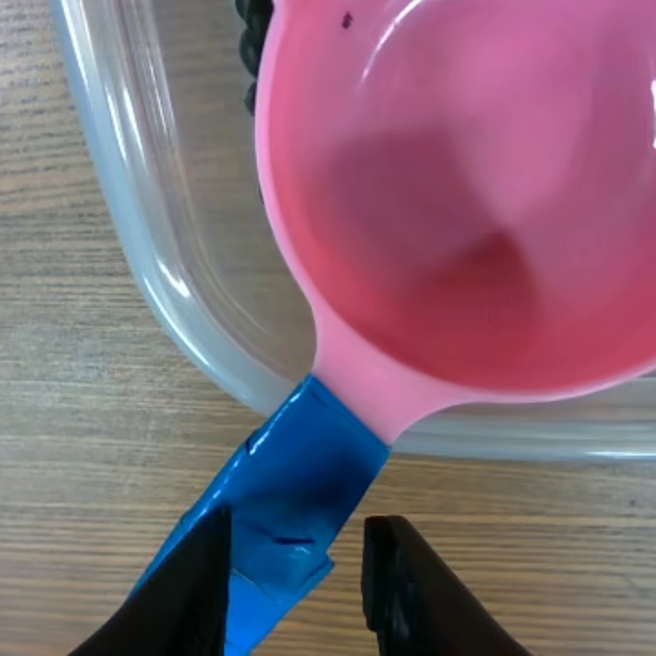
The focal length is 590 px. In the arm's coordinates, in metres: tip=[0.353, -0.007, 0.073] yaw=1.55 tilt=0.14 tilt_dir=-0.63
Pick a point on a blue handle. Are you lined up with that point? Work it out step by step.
Blue handle: pixel (294, 481)
Going straight down, the gripper lands at: (304, 543)
Offset right in the picture ~ -0.002 m
Offset up in the picture ~ 0.010 m
Picture right, in the arm's axes = (cos(yaw), sin(yaw)) = (cos(1.55), sin(1.55)) = (0.021, 1.000)
Picture up, in the arm's axes = (-sin(yaw), cos(yaw)) = (-1.000, 0.021)
Move = offset right * picture right + offset up * picture up = -0.002 * (0.021, 1.000) + 0.010 * (-1.000, 0.021) = (-0.010, -0.002) m
Target = tip + move = (0.353, -0.007) + (-0.010, -0.002) = (0.343, -0.009) m
Length of the move = sqrt((-0.010)**2 + (-0.002)**2) = 0.010 m
Lined up (within 0.02 m)? 0.010 < 0.02, so yes
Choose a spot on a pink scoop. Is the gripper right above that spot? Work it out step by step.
Pink scoop: pixel (549, 163)
Going straight down, the gripper lands at: (304, 543)
Offset right in the picture ~ 0.044 m
Offset up in the picture ~ 0.046 m
Picture right, in the arm's axes = (cos(yaw), sin(yaw)) = (cos(1.55), sin(1.55)) = (0.021, 1.000)
Picture up, in the arm's axes = (-sin(yaw), cos(yaw)) = (-1.000, 0.021)
Move = offset right * picture right + offset up * picture up = 0.044 * (0.021, 1.000) + 0.046 * (-1.000, 0.021) = (-0.045, 0.045) m
Target = tip + move = (0.353, -0.007) + (-0.045, 0.045) = (0.308, 0.038) m
Length of the move = sqrt((-0.045)**2 + 0.045**2) = 0.064 m
Lined up (within 0.02 m)? 0.064 >= 0.02, so no
